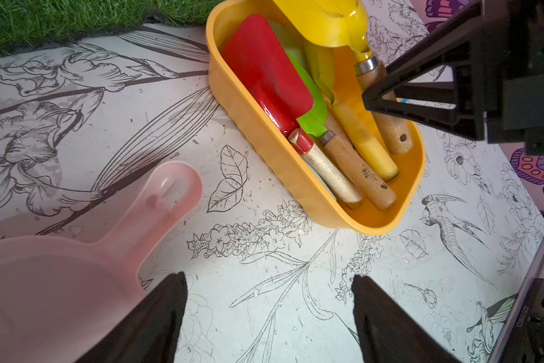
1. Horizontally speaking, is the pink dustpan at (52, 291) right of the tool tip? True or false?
false
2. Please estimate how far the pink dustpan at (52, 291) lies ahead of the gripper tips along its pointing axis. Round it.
Measured along the approach axis, the fingertips are short of the pink dustpan at (52, 291) by 1 in.
